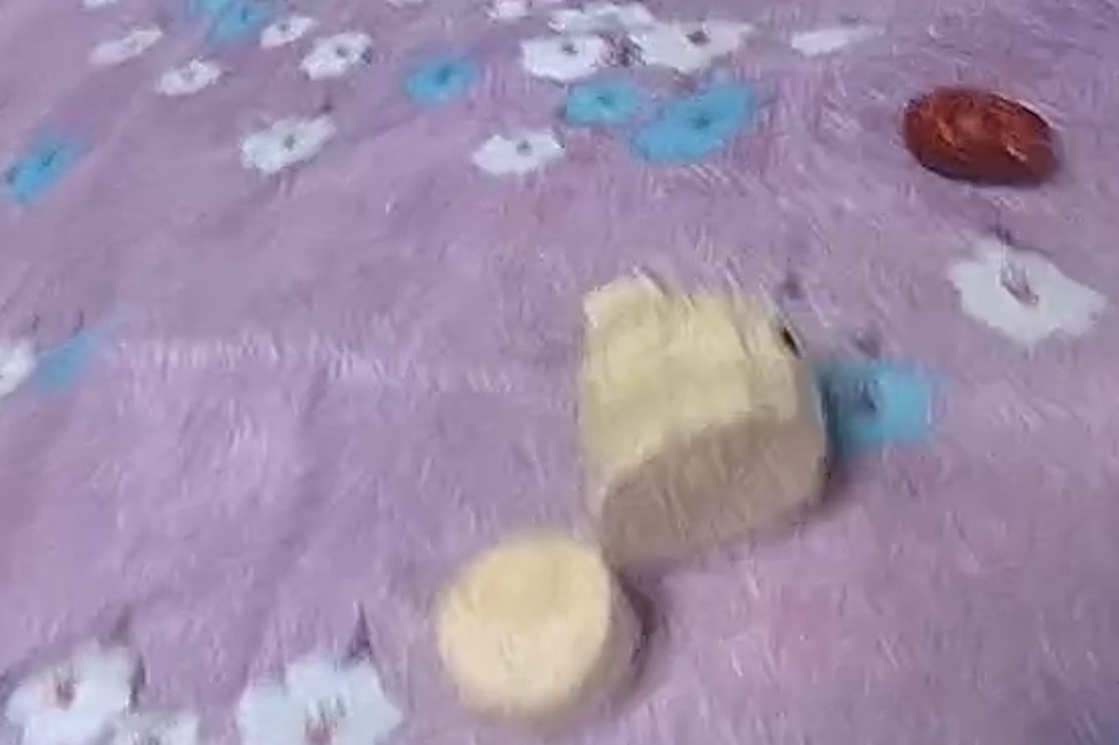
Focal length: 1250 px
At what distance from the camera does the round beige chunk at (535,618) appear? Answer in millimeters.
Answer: 170 mm
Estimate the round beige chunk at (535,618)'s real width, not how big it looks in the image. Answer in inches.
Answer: 1.1 in
